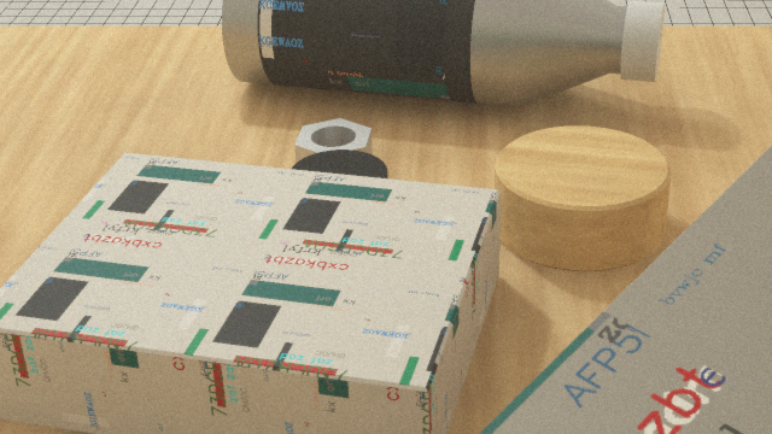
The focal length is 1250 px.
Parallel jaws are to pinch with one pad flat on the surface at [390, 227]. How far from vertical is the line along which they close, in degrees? 0
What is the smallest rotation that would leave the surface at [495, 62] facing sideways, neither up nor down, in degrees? 1
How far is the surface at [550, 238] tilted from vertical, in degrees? 0
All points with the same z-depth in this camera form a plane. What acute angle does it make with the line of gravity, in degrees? 31
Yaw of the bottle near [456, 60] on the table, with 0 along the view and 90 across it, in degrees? 73
